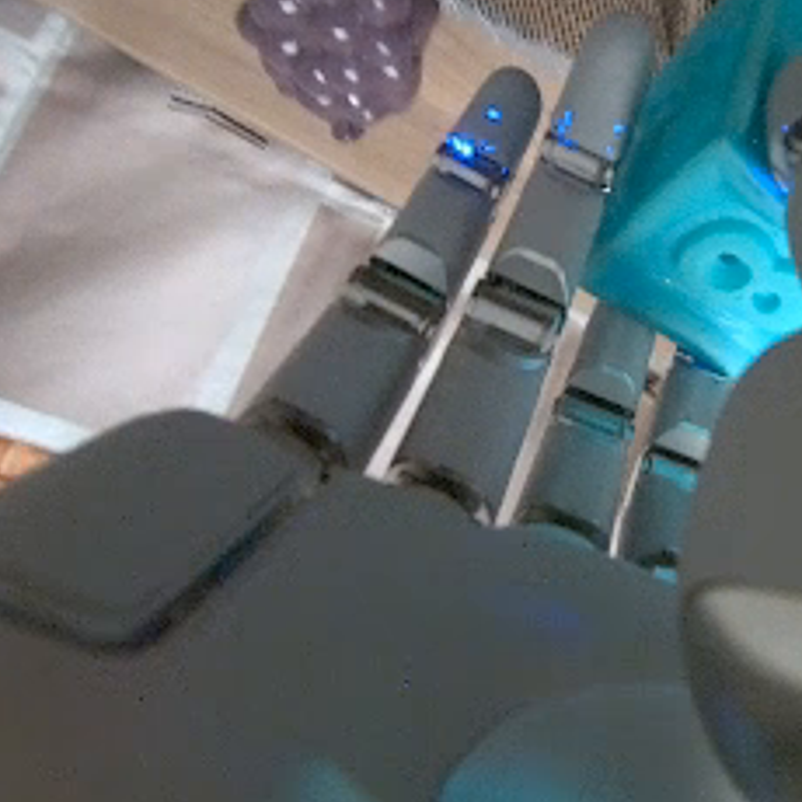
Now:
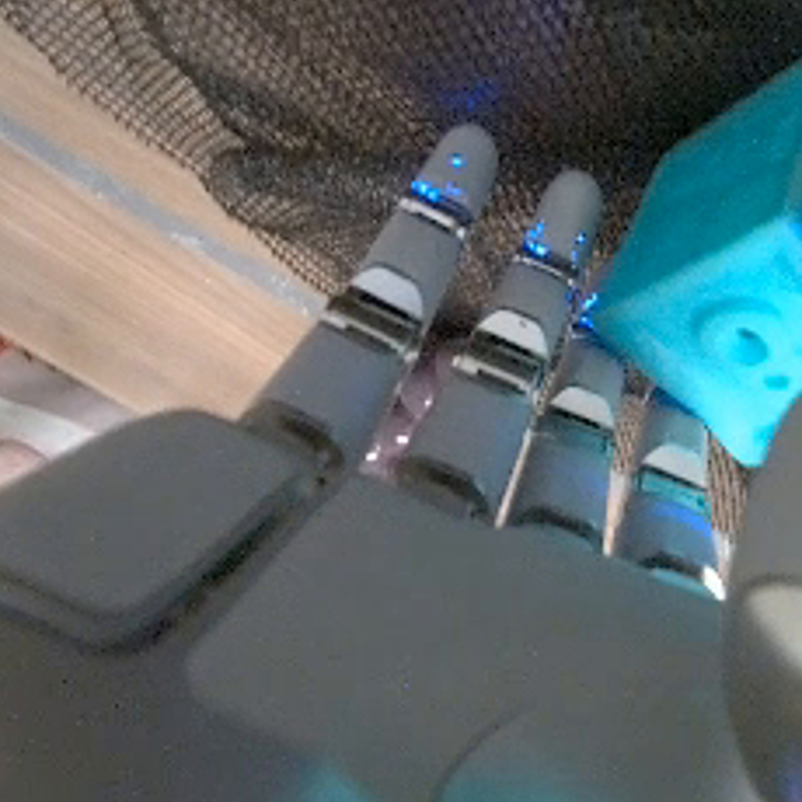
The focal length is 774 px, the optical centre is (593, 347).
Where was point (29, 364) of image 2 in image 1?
out of view
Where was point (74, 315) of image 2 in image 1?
out of view
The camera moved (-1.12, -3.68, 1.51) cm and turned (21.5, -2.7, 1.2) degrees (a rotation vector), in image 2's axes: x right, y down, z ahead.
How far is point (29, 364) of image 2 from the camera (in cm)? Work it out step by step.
Same point in image 1: out of view, so can't triangulate
Depth by eye ~ 53.5 cm
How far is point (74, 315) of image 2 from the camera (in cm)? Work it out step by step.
Same point in image 1: out of view, so can't triangulate
Depth by eye ~ 43.6 cm
